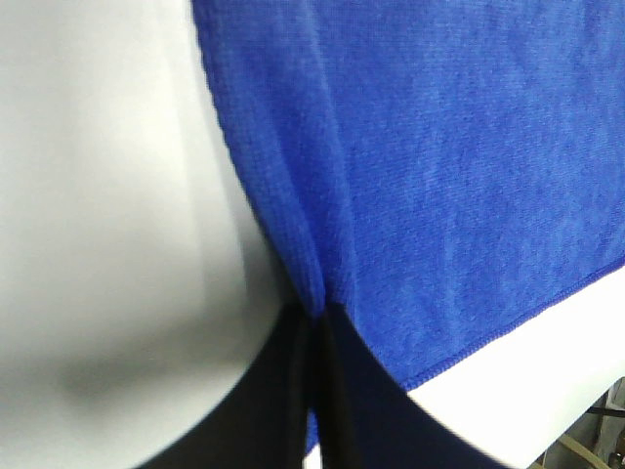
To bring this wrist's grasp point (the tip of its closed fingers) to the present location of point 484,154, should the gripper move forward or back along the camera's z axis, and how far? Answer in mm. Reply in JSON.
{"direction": "forward", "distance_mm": 37}

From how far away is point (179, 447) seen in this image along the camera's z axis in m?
0.064

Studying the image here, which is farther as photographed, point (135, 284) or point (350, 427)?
point (135, 284)

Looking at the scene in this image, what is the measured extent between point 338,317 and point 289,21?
0.211ft

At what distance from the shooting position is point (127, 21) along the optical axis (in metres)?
0.084

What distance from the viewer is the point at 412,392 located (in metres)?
0.167

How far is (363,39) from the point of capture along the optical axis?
11.5 centimetres

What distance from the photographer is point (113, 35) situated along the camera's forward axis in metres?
0.083

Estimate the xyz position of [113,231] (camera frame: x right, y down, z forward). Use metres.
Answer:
(-0.037, 0.003, 0.090)

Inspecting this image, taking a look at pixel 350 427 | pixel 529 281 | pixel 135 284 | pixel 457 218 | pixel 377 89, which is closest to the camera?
pixel 350 427

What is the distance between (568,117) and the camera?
187mm

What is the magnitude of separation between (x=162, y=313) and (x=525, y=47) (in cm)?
13.8

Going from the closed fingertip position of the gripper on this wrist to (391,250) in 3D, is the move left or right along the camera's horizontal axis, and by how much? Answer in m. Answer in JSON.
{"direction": "right", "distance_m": 0.023}

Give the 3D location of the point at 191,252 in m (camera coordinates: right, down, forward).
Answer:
(-0.025, 0.008, 0.101)

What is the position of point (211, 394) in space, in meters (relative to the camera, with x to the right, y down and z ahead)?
(-0.023, 0.042, 0.112)

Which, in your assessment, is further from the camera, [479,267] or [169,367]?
[479,267]

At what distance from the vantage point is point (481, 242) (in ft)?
0.556

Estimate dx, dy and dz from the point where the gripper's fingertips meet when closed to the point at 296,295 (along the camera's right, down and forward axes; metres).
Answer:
(-0.004, -0.011, 0.000)

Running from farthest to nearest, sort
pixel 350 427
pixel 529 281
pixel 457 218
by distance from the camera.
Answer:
pixel 529 281, pixel 457 218, pixel 350 427

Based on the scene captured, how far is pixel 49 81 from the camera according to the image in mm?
78

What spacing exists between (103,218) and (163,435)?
52mm

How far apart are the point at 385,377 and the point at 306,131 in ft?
0.179

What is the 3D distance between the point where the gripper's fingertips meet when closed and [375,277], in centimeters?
2.9

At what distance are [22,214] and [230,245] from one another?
40 mm

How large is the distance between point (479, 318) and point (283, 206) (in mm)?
107

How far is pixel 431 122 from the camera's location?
0.451ft

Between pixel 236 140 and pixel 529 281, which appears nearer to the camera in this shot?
pixel 236 140
